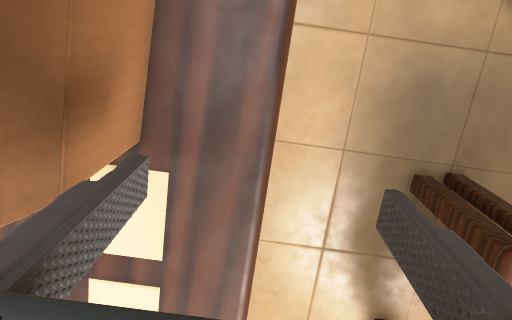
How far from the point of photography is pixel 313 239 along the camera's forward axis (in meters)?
1.19

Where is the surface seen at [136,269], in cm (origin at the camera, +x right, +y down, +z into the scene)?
(-11.6, 10.6, 36.4)

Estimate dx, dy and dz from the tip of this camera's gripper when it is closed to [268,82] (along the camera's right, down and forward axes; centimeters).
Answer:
(0.5, -8.2, 10.4)

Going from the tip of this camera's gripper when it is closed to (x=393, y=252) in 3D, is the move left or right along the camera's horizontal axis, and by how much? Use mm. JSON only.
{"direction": "right", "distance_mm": 62}

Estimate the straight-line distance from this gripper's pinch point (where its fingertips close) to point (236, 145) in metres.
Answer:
0.12

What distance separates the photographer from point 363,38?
1020 millimetres

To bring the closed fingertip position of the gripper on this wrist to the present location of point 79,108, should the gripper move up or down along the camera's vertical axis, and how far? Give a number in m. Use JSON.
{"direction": "up", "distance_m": 0.045}

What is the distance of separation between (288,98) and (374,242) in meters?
0.54

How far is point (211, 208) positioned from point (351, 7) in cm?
84.7

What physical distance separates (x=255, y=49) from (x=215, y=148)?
9.0cm

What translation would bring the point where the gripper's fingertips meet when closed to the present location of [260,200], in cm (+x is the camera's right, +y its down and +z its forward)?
(-0.1, 1.9, 13.6)

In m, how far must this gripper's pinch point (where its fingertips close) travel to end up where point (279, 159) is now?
0.92

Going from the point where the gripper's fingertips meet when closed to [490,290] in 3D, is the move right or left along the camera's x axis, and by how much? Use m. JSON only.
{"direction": "right", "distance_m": 0.069}

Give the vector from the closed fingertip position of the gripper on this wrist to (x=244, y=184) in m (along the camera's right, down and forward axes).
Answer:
(-0.015, 0.004, 0.130)

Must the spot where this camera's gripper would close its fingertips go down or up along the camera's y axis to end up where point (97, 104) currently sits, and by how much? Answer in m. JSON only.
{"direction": "up", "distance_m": 0.051}

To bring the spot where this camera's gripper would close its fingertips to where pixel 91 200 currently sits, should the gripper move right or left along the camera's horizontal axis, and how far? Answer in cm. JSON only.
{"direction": "left", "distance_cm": 6.7}

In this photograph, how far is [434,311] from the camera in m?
0.14

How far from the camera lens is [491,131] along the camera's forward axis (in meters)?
1.08

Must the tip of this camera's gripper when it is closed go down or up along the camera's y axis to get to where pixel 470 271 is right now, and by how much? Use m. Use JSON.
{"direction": "down", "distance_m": 0.020}

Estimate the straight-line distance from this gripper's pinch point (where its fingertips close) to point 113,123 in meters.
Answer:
0.12
